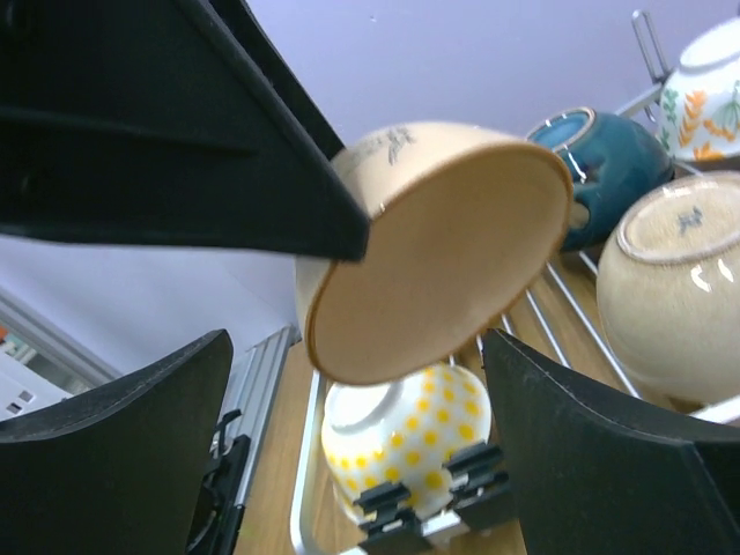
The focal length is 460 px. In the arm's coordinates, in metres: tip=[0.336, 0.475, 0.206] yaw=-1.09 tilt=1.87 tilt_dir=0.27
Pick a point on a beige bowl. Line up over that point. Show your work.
Beige bowl: pixel (466, 202)
Spot straight below the gripper: (354, 339)
Error right in the picture ≈ 0.053 m
Error up in the picture ≈ 0.014 m
Picture right, in the arm's axes = (cos(yaw), sin(yaw)) = (cos(-1.09), sin(-1.09)) = (0.462, -0.887)
Picture up, in the arm's axes = (-sin(yaw), cos(yaw)) = (0.887, 0.462)
Move = error right * picture right + error up * picture up = 0.053 * (0.462, -0.887) + 0.014 * (0.887, 0.462) = (0.037, -0.041) m
New position = tip + move = (0.336, 0.475) + (0.037, -0.041) = (0.373, 0.434) m
Length of the move = sqrt(0.037^2 + (-0.041)^2) = 0.055 m
Lined up before moving (within 0.02 m)? 0.055 >= 0.02, so no
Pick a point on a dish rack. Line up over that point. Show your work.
Dish rack: pixel (448, 525)
Spot straight below the gripper: (354, 339)
Error right in the picture ≈ -0.031 m (measured in the arm's xy plane; from this camera angle, the point appears right of the landing spot)
Error up in the picture ≈ 0.009 m (measured in the arm's xy plane; from this camera angle, the point appears below the landing spot)
Picture right, in the arm's axes = (cos(yaw), sin(yaw)) = (cos(-1.09), sin(-1.09)) = (0.462, -0.887)
Picture up, in the arm's axes = (-sin(yaw), cos(yaw)) = (0.887, 0.462)
Move = error right * picture right + error up * picture up = -0.031 * (0.462, -0.887) + 0.009 * (0.887, 0.462) = (-0.006, 0.032) m
New position = tip + move = (0.336, 0.475) + (-0.006, 0.032) = (0.330, 0.507) m
Length of the move = sqrt((-0.006)^2 + 0.032^2) = 0.033 m
Lined up before moving (within 0.02 m)? 0.033 >= 0.02, so no
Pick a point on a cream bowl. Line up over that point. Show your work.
Cream bowl: pixel (386, 433)
Spot straight below the gripper: (354, 339)
Error right in the picture ≈ -0.050 m (measured in the arm's xy plane; from this camera angle, the point appears right of the landing spot)
Error up in the picture ≈ 0.059 m (measured in the arm's xy plane; from this camera angle, the point appears below the landing spot)
Picture right, in the arm's axes = (cos(yaw), sin(yaw)) = (cos(-1.09), sin(-1.09)) = (0.462, -0.887)
Picture up, in the arm's axes = (-sin(yaw), cos(yaw)) = (0.887, 0.462)
Move = error right * picture right + error up * picture up = -0.050 * (0.462, -0.887) + 0.059 * (0.887, 0.462) = (0.029, 0.072) m
New position = tip + move = (0.336, 0.475) + (0.029, 0.072) = (0.365, 0.547) m
Length of the move = sqrt(0.029^2 + 0.072^2) = 0.078 m
Lined up before moving (within 0.02 m)? 0.078 >= 0.02, so no
